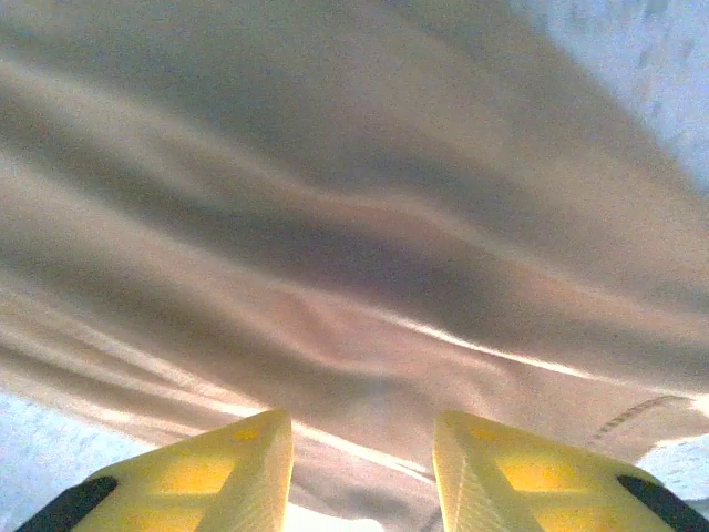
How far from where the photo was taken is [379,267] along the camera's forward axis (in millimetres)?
104

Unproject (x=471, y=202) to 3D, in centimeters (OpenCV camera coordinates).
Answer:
(2.4, -1.4, 8.9)

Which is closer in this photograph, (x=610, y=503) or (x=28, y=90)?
(x=610, y=503)

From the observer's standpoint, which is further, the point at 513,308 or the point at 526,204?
the point at 513,308

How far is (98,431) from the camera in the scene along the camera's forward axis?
0.188 m

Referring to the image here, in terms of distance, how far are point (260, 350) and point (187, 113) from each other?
0.074 meters

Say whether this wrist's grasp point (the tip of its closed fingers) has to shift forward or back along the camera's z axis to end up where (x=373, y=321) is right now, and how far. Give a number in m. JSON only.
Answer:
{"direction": "forward", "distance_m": 0.025}

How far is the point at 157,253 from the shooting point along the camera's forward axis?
11.0 centimetres

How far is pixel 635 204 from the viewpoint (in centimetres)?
8.5

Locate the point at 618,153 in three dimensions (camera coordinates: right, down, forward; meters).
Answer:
(0.048, -0.021, 0.079)

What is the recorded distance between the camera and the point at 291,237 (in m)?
0.101

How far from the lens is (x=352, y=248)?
0.101m

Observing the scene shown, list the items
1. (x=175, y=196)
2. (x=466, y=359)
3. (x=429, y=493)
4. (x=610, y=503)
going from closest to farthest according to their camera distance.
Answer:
(x=610, y=503), (x=175, y=196), (x=466, y=359), (x=429, y=493)

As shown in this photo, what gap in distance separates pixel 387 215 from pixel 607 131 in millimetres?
44

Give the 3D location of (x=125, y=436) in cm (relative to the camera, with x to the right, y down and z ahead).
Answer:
(-10.1, 7.2, 18.8)

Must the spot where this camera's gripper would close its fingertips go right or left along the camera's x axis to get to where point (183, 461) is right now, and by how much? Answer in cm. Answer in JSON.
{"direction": "left", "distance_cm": 3.0}

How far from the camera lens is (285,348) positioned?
5.15 inches

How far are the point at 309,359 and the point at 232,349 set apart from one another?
0.080ft

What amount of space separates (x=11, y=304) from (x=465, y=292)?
0.135m

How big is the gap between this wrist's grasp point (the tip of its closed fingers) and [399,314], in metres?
0.033

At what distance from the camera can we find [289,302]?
0.382ft

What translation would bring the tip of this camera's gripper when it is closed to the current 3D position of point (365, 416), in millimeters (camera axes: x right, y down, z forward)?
(2, 16, 58)

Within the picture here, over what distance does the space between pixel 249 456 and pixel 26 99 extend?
0.267 feet

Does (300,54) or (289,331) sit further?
(289,331)

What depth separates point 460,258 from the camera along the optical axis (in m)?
0.099

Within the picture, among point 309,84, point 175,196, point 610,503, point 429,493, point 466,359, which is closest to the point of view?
point 610,503
